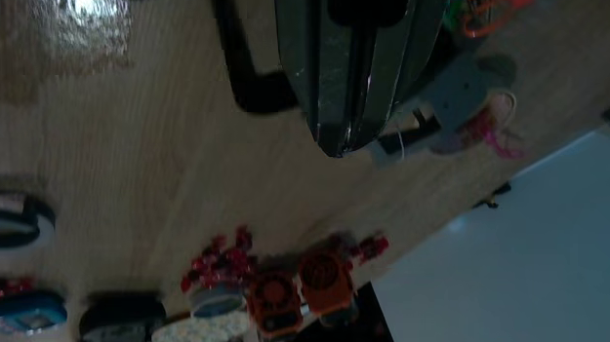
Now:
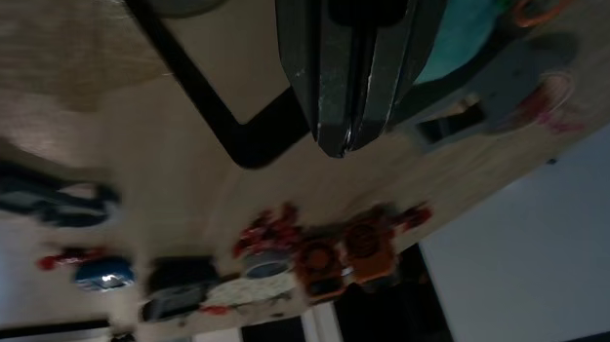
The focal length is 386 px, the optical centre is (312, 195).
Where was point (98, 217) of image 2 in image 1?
[27, 236]
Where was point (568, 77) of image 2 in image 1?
[510, 100]
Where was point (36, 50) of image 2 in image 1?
out of view
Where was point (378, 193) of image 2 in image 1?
[335, 219]
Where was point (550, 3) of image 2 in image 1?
[492, 20]
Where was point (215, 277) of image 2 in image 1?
[160, 315]
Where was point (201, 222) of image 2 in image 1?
[147, 248]
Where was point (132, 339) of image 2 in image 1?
out of view
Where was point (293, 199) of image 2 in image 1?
[248, 223]
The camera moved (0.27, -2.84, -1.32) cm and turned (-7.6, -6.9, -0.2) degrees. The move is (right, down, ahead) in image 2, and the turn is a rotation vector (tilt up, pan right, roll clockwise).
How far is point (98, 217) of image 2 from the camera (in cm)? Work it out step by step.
In image 1: (27, 236)
Lens distortion: small
With the camera's turn undone = (27, 236) rotated by (7.6, 6.9, 0.2) degrees = (94, 183)
Shift in y = 183 - 217 = -34 px
Pixels from centre = 183 - 195 = -12 px
Depth = (focal length · move down - pixels from centre · move ahead) / shift = (386 · (-2.84) - (-12) · (-1.32)) / (-34) = (-1096.24 - 15.84) / (-34) = -1112.08 / (-34) = 32.7 cm
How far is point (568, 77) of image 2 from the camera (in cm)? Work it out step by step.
In image 1: (510, 100)
Lens distortion: small
With the camera's turn undone = (510, 100) rotated by (7.6, 6.9, 0.2) degrees = (584, 35)
Shift in y = 35 - 77 = -42 px
Pixels from centre = 35 - 195 = -160 px
Depth = (focal length · move down - pixels from centre · move ahead) / shift = (386 · (-2.84) - (-160) · (-1.32)) / (-42) = (-1096.24 - 211.2) / (-42) = -1307.44 / (-42) = 31.1 cm
